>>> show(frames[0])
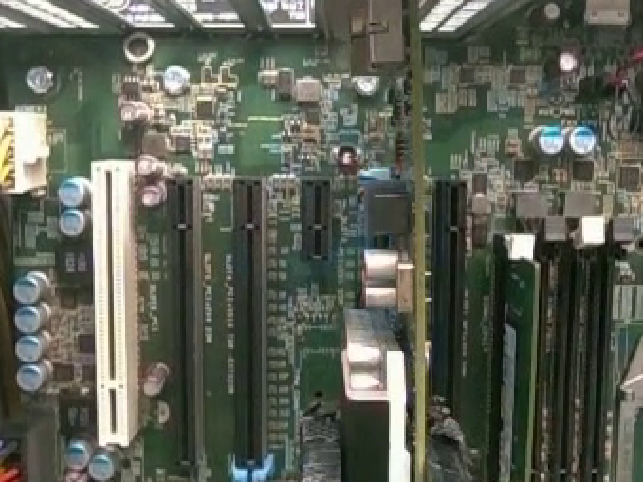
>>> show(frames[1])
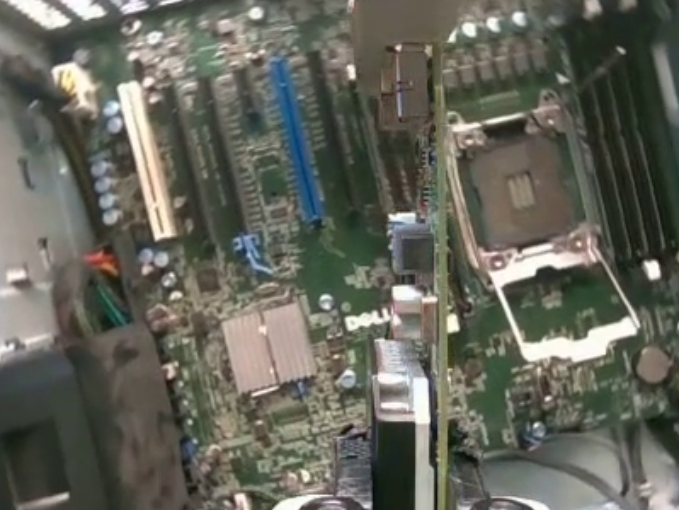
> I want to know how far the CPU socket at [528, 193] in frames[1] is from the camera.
37.2 cm.
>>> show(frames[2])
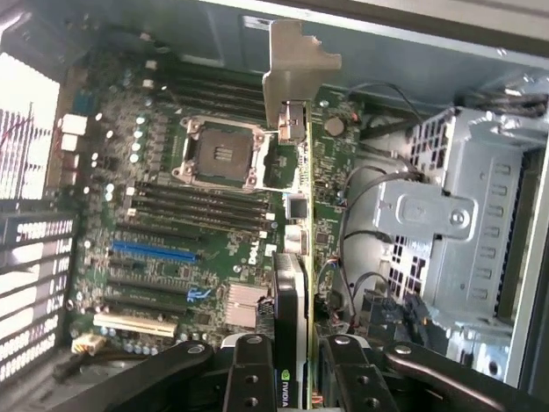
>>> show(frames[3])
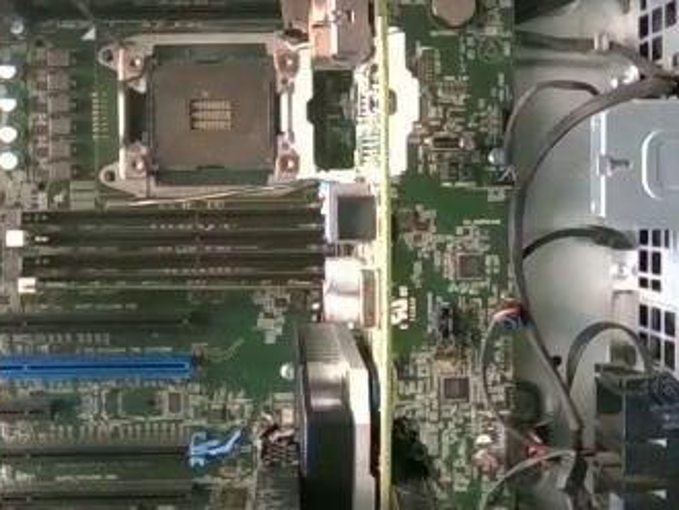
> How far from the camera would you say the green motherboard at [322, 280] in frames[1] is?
37.7 cm.
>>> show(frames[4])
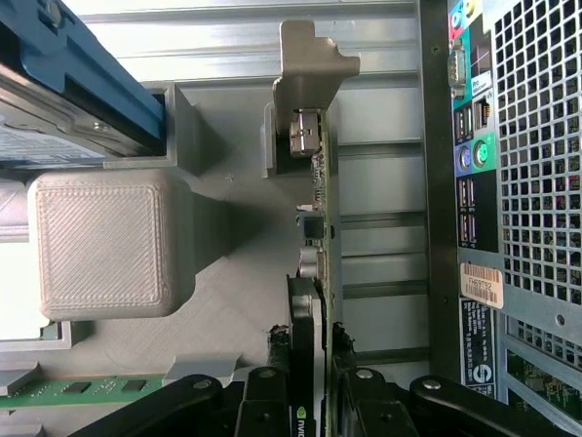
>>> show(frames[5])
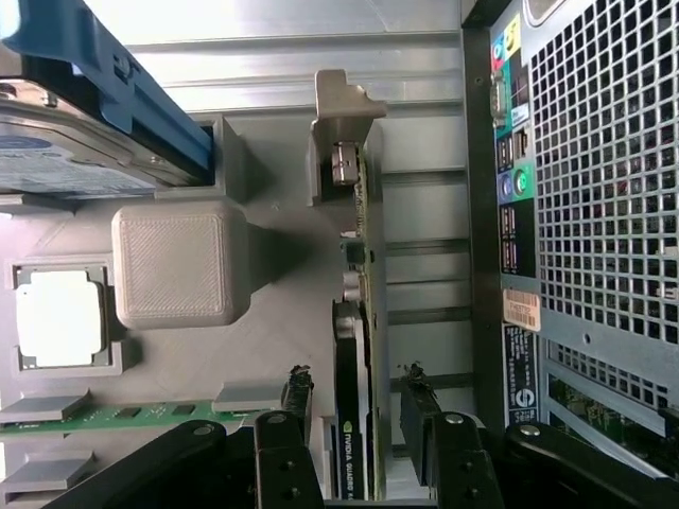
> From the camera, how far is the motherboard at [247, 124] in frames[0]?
23.0 cm.
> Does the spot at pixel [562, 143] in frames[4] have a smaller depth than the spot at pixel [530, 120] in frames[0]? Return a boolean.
True
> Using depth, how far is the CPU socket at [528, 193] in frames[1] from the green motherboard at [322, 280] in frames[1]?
12.6 cm.
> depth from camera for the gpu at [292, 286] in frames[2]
13.3 cm.
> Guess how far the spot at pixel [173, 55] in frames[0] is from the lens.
22.7 cm.
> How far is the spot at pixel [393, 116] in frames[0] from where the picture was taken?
22.8 cm.
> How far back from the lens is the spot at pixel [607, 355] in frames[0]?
23.6 cm.
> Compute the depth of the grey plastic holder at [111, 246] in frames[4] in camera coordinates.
7.1 cm.
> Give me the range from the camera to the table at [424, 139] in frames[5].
24.1 cm.
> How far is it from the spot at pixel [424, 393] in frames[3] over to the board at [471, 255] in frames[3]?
6.9 cm.
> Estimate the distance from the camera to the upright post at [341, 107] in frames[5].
11.3 cm.
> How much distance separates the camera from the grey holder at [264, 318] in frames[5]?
23.6 cm.
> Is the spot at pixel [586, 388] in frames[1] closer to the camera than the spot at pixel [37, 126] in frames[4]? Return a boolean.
False
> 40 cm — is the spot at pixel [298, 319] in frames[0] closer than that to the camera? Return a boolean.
True
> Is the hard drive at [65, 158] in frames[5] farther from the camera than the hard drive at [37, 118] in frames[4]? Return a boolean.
True
